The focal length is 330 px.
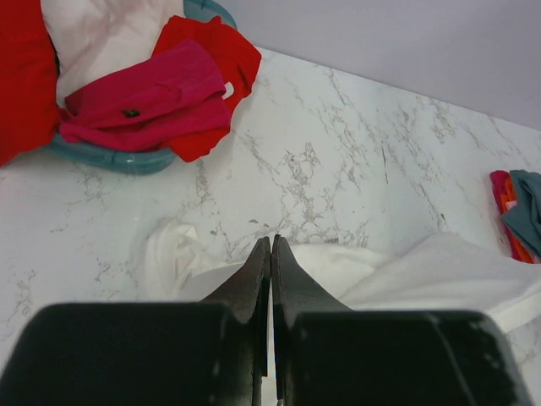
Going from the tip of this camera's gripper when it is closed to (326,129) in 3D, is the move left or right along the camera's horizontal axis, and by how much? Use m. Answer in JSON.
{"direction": "right", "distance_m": 0.098}

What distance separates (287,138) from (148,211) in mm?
268

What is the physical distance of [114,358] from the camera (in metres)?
0.031

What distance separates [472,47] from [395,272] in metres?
0.487

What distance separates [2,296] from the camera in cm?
36.5

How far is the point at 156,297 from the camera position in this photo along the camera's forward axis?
0.410 m

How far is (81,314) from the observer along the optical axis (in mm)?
33

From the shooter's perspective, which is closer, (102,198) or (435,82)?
(102,198)

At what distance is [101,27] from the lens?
48.5cm

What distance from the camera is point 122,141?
1.280ft

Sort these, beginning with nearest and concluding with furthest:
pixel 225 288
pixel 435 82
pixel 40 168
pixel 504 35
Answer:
pixel 225 288
pixel 40 168
pixel 504 35
pixel 435 82

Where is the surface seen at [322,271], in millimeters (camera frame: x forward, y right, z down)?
(486, 69, 98)

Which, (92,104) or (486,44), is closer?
(92,104)

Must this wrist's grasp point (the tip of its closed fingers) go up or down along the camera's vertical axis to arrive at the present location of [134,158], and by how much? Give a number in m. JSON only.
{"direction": "up", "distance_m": 0.073}

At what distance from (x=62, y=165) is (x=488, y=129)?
86.6cm

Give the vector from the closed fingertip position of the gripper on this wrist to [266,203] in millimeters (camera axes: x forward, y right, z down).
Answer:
(364, -12, -20)

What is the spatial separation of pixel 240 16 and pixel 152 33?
0.172 m

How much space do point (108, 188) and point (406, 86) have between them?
2.127 feet

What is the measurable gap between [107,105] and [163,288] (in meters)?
0.247

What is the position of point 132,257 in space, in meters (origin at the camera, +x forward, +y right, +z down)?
(0.423, -0.183, 0.068)

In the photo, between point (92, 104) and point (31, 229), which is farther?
point (92, 104)

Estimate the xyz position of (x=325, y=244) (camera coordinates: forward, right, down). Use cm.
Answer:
(50.8, 7.7, 6.0)

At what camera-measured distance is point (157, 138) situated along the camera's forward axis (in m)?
0.398

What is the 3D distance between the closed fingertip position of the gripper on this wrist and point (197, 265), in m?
0.315

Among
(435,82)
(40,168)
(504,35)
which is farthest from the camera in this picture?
(435,82)

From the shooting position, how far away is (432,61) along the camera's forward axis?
683 mm

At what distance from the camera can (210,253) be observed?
45.3 cm
